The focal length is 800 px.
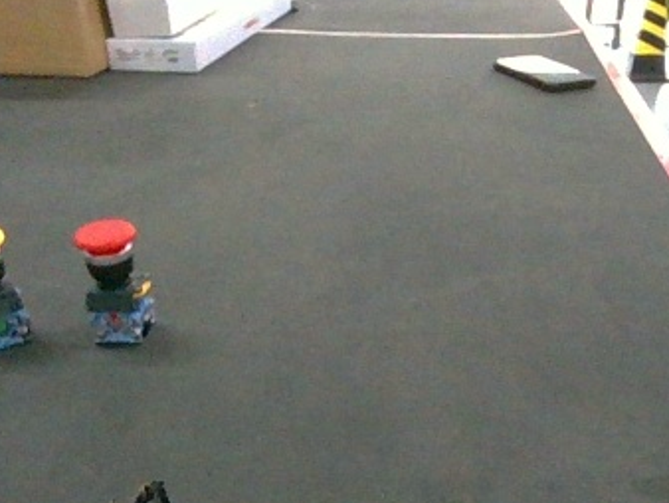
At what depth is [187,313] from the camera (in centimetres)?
58.7

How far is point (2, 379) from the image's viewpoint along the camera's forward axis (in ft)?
1.698

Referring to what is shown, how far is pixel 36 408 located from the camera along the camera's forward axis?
0.489 meters

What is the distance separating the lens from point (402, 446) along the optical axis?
1.443ft

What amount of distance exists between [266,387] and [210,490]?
0.310 feet

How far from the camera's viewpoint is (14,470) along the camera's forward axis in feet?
1.438

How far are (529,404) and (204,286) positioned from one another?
274mm

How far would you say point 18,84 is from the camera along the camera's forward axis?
121.2cm

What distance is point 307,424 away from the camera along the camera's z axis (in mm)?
461

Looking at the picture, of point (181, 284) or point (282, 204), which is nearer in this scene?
point (181, 284)

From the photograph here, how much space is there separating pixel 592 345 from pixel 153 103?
75.0 cm

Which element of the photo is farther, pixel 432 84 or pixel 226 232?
pixel 432 84

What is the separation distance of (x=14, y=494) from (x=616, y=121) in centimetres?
82.2

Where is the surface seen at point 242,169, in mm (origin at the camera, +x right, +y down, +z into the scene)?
(-96, -86, 874)

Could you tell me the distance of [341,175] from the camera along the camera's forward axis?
848 millimetres

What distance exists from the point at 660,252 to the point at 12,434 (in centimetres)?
51.3

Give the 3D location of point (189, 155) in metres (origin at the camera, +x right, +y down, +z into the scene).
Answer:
(-0.159, -0.105, 0.918)

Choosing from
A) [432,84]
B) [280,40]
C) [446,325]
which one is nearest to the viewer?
[446,325]

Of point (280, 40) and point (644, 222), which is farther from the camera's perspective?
point (280, 40)

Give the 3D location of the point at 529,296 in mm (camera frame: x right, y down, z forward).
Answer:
(149, 34, 597)

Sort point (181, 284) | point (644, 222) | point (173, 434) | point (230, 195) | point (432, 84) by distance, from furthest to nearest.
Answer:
point (432, 84), point (230, 195), point (644, 222), point (181, 284), point (173, 434)

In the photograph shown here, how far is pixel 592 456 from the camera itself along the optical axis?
0.423m

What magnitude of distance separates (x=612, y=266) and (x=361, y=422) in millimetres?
293
